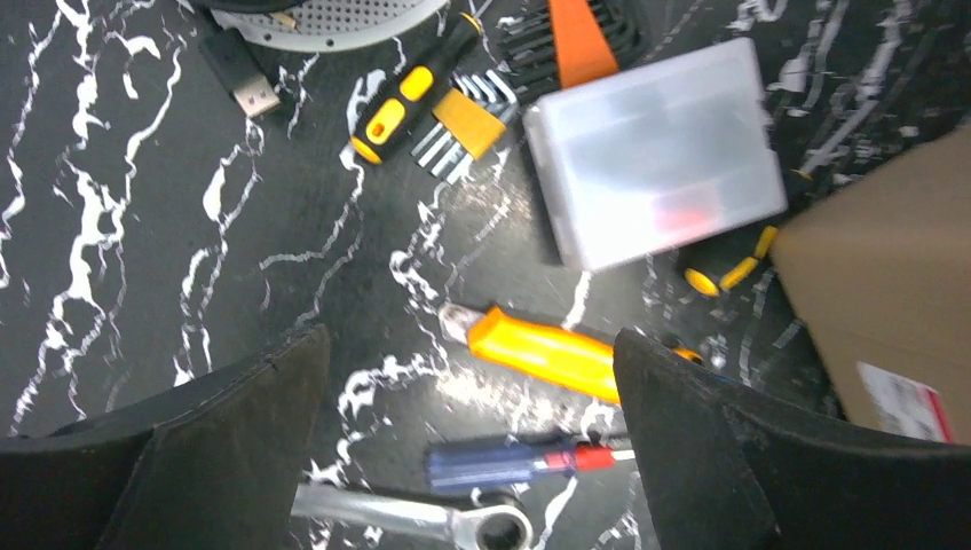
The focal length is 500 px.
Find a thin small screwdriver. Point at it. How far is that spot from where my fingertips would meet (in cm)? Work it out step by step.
Where the fingertips would meet: at (468, 339), depth ≈ 14.9 cm
Thin small screwdriver: at (490, 466), depth ≈ 26.8 cm
Forward = object depth − fingertip depth = 26.8 − 14.9 = 11.9 cm
Right of the fingertips ≈ 1.0 cm
Down from the fingertips ≈ 8.4 cm
Straight-line distance = √(forward² + right² + down²) = √(11.9² + 1.0² + 8.4²) = 14.6 cm
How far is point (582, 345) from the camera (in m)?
0.260
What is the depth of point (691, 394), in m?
0.096
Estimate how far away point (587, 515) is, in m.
0.291
